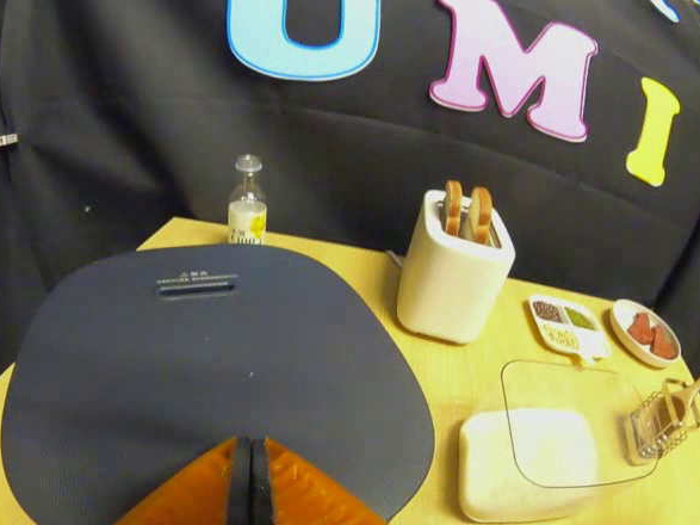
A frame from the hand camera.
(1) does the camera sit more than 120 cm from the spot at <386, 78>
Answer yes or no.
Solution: No.
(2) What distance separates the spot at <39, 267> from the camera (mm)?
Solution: Roughly 710 mm.
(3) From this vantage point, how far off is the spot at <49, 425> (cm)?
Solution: Roughly 11.8 cm.
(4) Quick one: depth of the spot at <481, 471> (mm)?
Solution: Roughly 299 mm.
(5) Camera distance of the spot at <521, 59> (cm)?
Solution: Roughly 58.2 cm.
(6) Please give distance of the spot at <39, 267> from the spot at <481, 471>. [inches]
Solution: Roughly 39.7 in.
